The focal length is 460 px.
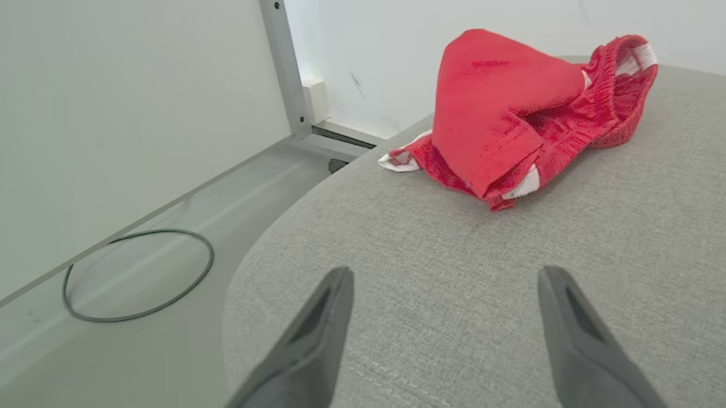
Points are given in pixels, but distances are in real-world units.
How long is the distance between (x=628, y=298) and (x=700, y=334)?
1.44 inches

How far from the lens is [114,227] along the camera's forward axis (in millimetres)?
782

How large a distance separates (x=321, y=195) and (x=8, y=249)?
0.556 metres

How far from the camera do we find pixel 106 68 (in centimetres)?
72.6

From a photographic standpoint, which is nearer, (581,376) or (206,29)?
(581,376)

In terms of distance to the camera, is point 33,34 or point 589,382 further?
point 33,34

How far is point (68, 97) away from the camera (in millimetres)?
696

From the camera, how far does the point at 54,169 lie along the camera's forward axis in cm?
70.0

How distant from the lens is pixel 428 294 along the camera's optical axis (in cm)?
24.0

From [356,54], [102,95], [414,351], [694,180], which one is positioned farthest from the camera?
[356,54]

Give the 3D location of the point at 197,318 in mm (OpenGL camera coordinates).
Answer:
(-257, -180, -741)

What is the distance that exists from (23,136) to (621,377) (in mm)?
773

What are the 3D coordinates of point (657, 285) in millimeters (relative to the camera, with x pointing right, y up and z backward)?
(149, -40, -208)

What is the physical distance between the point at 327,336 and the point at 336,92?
98.2 cm

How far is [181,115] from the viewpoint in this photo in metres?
0.828

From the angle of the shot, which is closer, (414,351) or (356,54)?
(414,351)

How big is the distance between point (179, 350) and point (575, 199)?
619 millimetres

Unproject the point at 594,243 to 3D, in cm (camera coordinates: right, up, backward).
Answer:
(12.8, -2.1, -23.7)

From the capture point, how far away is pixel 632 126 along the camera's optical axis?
30.6 cm

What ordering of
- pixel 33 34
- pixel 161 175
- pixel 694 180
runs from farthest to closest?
pixel 161 175, pixel 33 34, pixel 694 180

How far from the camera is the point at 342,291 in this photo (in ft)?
0.317

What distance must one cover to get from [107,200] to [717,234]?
0.795 meters

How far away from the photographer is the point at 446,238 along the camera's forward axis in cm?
26.8
